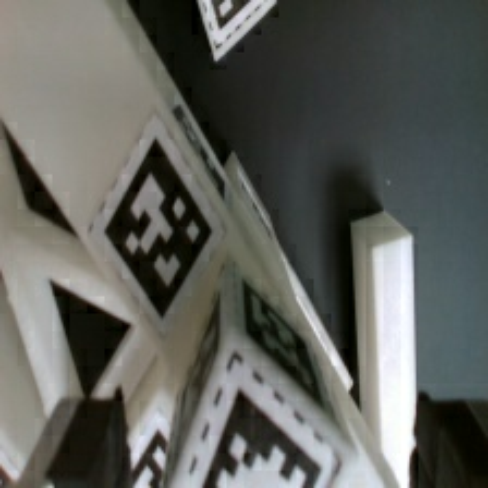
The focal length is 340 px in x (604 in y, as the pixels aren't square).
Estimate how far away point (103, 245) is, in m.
0.092
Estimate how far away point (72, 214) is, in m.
0.091
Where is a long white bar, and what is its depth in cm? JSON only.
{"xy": [384, 327], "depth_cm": 17.9}
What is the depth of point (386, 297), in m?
0.177
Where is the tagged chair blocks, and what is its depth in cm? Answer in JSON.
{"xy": [164, 218], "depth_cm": 9.2}
